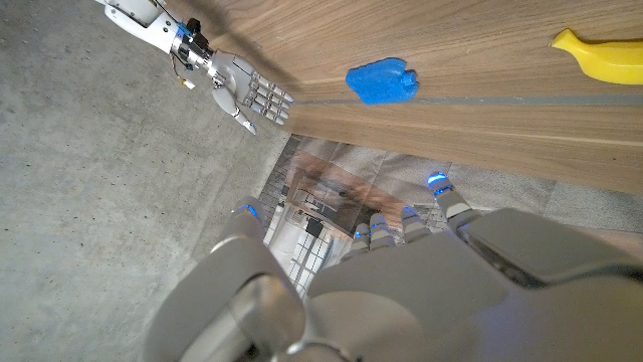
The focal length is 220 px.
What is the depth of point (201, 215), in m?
1.035
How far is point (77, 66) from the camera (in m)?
0.684
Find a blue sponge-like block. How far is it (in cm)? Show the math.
Location: (380, 80)
Endpoints: (355, 92), (415, 74)
Size in pixels = sqrt((415 - 355)^2 + (92 - 74)^2) = 63 px
Real size ≈ 12.6 cm
Depth = focal length * real size / size in pixels = 220 * 12.6 / 63 = 44.0 cm
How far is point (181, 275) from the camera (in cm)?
103.4
